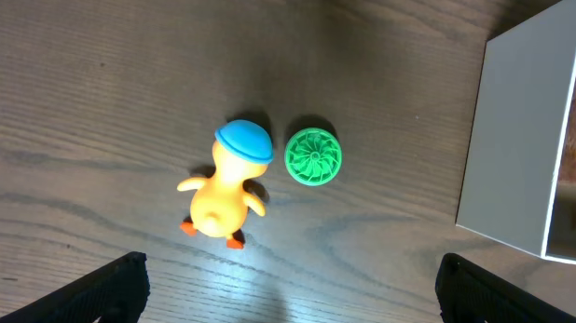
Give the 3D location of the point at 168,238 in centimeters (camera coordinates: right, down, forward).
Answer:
(-11.6, 7.5, 29.2)

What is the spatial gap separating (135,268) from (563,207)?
0.389 meters

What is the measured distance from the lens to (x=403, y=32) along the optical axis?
296mm

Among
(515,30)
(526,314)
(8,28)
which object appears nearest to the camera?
(526,314)

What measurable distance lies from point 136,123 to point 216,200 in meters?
0.116

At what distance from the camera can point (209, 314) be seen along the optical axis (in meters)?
0.295

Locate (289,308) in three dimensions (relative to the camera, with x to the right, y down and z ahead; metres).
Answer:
(0.001, 0.146, 0.298)

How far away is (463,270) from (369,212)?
22.1cm

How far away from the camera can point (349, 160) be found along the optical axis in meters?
0.297

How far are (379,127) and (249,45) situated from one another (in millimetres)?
150

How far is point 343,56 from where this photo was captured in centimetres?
29.5

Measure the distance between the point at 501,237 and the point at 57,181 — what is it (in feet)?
1.302

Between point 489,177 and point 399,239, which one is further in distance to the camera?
point 399,239

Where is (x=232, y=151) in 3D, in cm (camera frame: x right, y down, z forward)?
(-4.4, -0.8, 24.3)

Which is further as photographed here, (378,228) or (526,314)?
(378,228)

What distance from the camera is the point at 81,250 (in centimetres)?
28.9

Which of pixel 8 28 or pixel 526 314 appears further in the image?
pixel 8 28

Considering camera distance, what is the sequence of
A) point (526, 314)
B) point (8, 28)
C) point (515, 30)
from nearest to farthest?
1. point (526, 314)
2. point (515, 30)
3. point (8, 28)

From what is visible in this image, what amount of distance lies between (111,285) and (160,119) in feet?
0.779

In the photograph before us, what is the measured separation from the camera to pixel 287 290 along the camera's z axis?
29.7 centimetres

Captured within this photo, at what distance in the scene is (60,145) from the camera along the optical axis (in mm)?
287

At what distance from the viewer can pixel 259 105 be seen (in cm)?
29.3

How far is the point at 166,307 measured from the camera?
0.293 m
